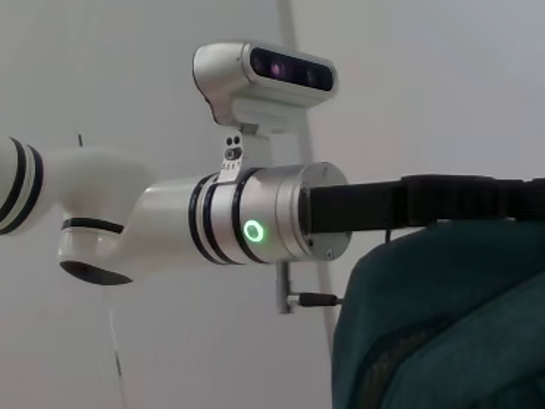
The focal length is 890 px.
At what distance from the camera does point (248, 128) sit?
0.537 meters

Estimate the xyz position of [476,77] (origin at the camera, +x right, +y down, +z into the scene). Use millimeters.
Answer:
(227, -142, 987)

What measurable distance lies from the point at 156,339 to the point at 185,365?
0.230ft

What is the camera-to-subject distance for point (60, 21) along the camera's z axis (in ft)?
5.023

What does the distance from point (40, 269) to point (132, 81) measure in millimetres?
353

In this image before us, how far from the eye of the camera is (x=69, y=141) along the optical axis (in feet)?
5.029

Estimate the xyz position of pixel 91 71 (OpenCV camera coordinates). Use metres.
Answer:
(-0.299, -0.221, 1.539)

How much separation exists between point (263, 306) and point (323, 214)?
1.117m

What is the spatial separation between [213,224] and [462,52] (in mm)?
570

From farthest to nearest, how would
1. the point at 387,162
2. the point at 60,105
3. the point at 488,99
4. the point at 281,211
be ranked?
the point at 60,105, the point at 387,162, the point at 488,99, the point at 281,211

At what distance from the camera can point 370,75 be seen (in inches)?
50.55

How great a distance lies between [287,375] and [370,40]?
25.27 inches

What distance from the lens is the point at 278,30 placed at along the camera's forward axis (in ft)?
5.220

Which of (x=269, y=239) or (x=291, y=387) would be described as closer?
(x=269, y=239)

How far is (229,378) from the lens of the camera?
5.191 ft

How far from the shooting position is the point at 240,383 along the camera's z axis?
158.5cm

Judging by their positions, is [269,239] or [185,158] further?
[185,158]

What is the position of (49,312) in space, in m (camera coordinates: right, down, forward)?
(-0.376, 0.184, 1.538)

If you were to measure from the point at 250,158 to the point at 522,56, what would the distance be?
46.8cm

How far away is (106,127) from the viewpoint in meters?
1.543

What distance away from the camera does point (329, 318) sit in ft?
5.244

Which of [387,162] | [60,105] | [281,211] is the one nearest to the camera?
[281,211]

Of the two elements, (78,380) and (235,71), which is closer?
(235,71)
